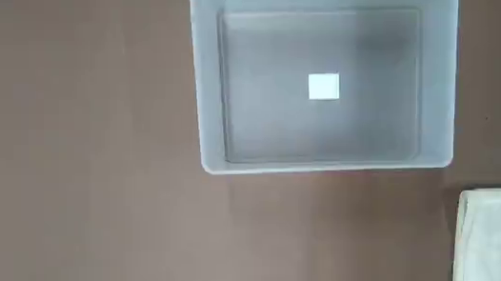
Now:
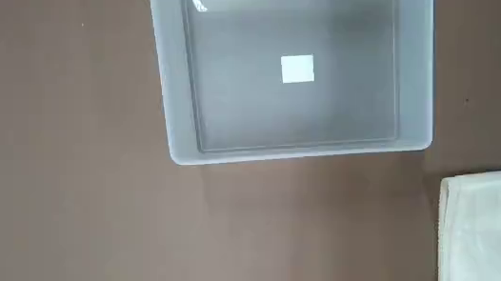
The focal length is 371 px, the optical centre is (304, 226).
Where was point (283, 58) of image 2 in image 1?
[310, 76]
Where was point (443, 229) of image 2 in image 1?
[459, 243]
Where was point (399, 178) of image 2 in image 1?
[418, 193]
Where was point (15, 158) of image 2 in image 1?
[56, 163]
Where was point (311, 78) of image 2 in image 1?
[336, 96]
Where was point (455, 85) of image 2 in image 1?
[475, 105]
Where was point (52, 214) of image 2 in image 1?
[86, 217]
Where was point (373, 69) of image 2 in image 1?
[396, 87]
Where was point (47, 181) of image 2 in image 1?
[83, 185]
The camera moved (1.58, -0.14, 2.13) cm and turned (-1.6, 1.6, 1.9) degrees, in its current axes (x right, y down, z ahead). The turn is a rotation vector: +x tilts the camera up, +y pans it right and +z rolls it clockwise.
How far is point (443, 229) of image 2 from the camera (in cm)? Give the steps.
Match in image 1: (459, 243)
Lens distortion: small
Corrected for the turn = (459, 243) rotated by (1.6, -1.6, -1.9) degrees = (447, 228)
Shift in x = 447 − 443 = 4 px, too small to triangulate
Depth by eye ≈ 58.0 cm
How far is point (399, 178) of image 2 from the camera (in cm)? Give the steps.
Match in image 1: (418, 193)
Lens distortion: small
Corrected for the turn = (418, 193) rotated by (1.6, -1.6, -1.9) degrees = (406, 179)
Shift in x = 406 − 399 = 7 px, too small to triangulate
Depth by eye ≈ 56.9 cm
